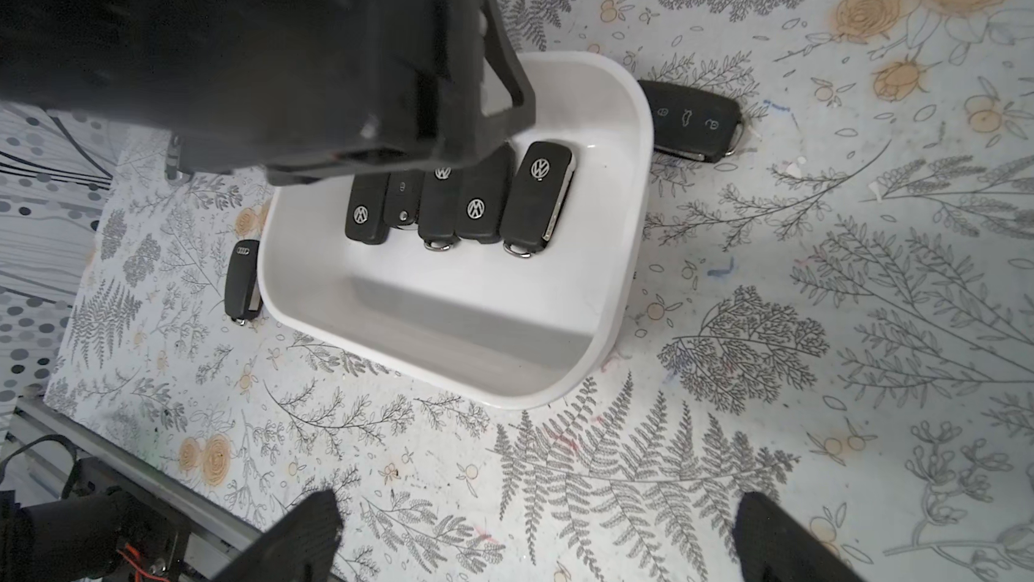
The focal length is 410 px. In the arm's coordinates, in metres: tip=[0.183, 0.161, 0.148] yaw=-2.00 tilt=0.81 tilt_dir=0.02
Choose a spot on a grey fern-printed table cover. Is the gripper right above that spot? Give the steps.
Grey fern-printed table cover: at (782, 359)
Going straight down, the gripper lands at: (645, 449)
Offset right in the image ≈ 0.067 m
Offset up in the image ≈ 0.042 m
Image right, in the arm's axes = (cos(yaw), sin(yaw)) = (cos(-2.00), sin(-2.00)) = (-0.416, -0.909)
Image up, in the arm's axes = (-sin(yaw), cos(yaw)) = (0.909, -0.416)
Move = offset right × image right + offset up × image up = 0.067 × (-0.416, -0.909) + 0.042 × (0.909, -0.416) = (0.010, -0.078) m
Goal = tip + move = (0.183, 0.161) + (0.010, -0.078) = (0.193, 0.083) m
Length of the move = √(0.010² + (-0.078)²) = 0.079 m
Lined up (within 0.02 m)? 0.079 ≥ 0.02, so no
